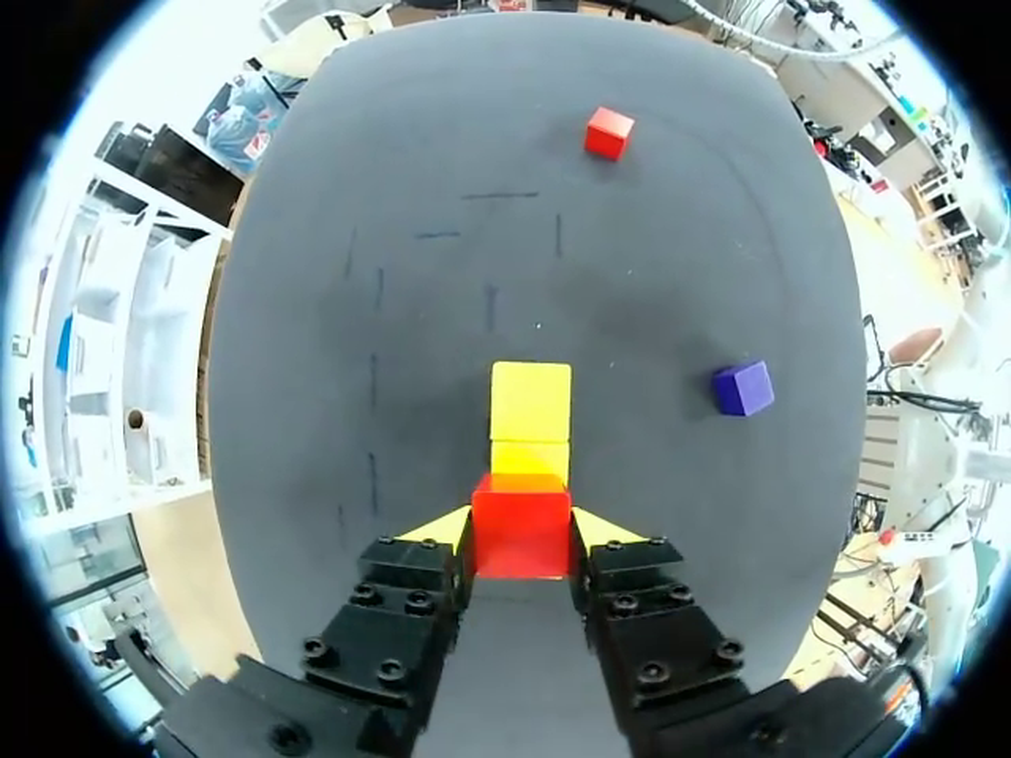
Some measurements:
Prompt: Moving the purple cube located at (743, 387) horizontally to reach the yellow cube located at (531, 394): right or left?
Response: left

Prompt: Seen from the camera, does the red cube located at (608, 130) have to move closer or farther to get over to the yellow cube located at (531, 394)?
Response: closer

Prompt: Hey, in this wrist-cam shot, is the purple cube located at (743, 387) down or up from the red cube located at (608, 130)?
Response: down

